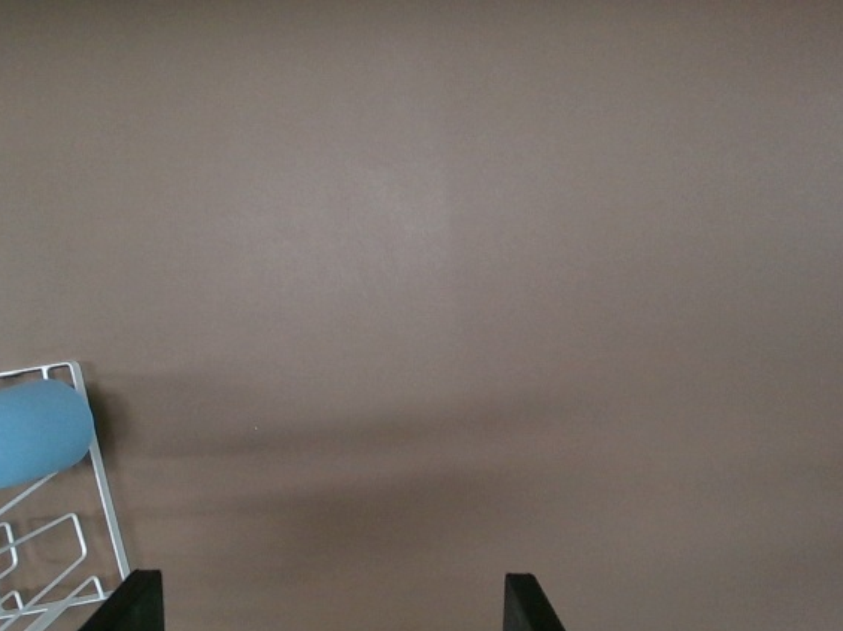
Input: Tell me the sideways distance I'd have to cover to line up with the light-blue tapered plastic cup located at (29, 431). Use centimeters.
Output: 24 to the left
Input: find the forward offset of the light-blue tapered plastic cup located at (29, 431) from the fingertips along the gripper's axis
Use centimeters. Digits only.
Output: 25
